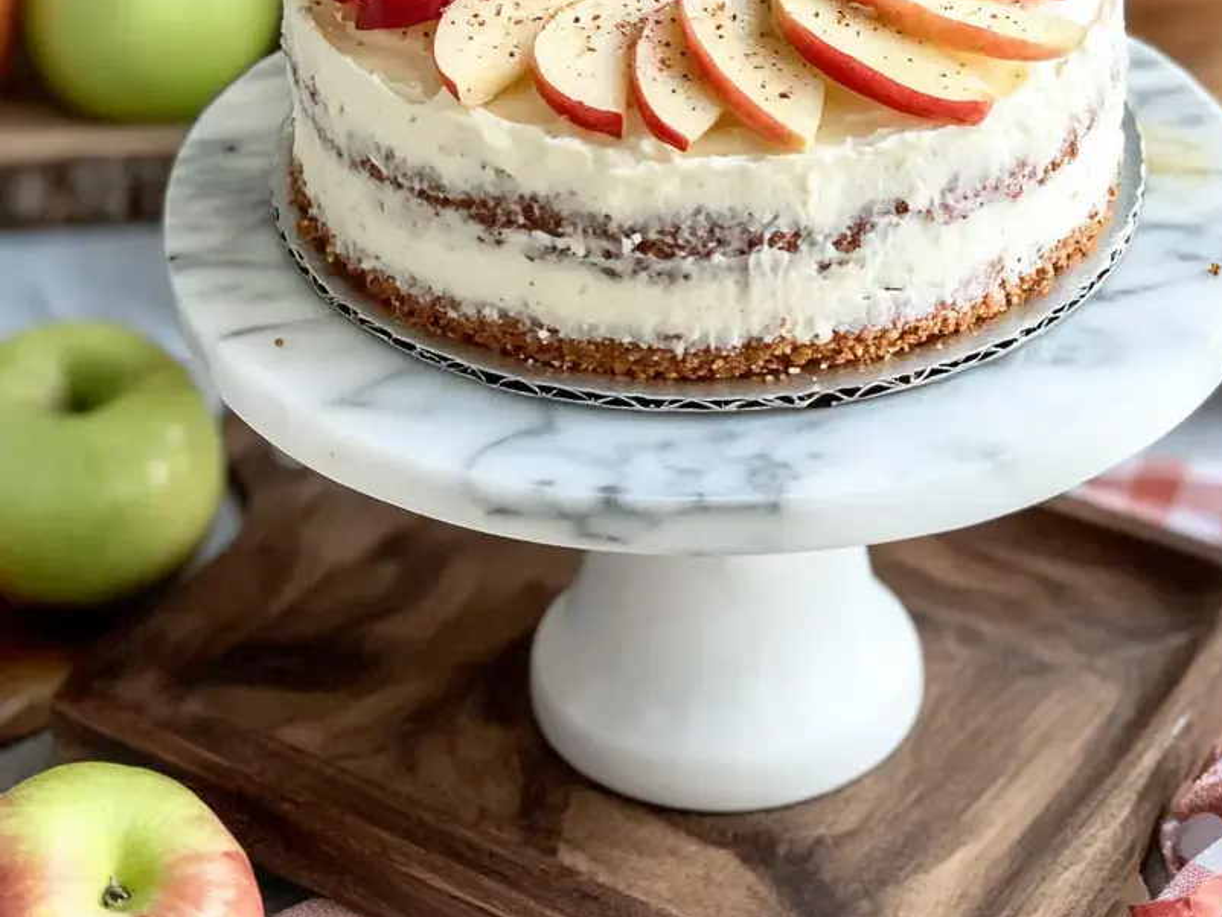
Question: Could you check which is nearer to the camera, point <351, 168> or point <1177, 619>?
Answer: point <351, 168>

Question: Quick one: the cake at <707, 60> nearer the lens than point <96, 361>? Yes or no?
Answer: Yes

Question: How far does the camera sit from the white pedestal stand at <738, 498>? Measure in cm. Digits only.
Answer: 78.5

Question: Estimate, in the real 3D scene, the distance from point <351, 168> to the white pedestal stand at <738, 498>. Measure in cm. Digits only.
Answer: 13.3

Question: Depth of point <133, 704> from the viewer? Measure in cm. Digits only.
Answer: 95.0

